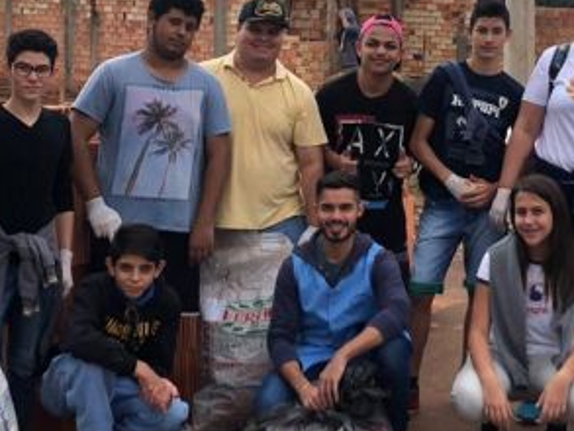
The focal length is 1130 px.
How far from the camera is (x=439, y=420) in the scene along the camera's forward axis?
4.73 meters

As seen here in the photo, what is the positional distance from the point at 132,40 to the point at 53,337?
12.8 m

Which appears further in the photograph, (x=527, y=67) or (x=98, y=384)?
(x=527, y=67)

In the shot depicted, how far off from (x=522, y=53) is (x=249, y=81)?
18.9 feet

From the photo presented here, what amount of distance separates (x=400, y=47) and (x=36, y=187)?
5.03 ft

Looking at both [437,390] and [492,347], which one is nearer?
[492,347]

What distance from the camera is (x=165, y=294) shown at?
13.3 ft

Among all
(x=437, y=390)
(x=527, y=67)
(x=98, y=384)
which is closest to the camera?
(x=98, y=384)

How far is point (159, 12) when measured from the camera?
13.5 ft

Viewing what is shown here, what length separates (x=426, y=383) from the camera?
5285 millimetres

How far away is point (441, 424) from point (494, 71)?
146 centimetres

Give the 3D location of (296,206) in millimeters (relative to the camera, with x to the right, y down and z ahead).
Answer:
(40, -36, 4534)

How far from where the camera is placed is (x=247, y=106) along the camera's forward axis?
4.37 m

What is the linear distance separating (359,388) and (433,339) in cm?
208

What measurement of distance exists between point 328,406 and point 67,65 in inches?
585

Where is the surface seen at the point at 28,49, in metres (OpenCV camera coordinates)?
(-0.87, -0.56, 3.78)

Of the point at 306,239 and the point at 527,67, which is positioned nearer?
the point at 306,239

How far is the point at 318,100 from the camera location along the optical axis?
4573 mm

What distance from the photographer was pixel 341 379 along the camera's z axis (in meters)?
3.98

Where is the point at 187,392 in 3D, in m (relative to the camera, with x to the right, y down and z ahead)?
(-0.41, 0.73, 4.67)

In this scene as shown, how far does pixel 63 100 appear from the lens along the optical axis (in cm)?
1665

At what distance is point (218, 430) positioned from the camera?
14.8ft

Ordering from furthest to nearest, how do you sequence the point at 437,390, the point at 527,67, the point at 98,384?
the point at 527,67 > the point at 437,390 > the point at 98,384
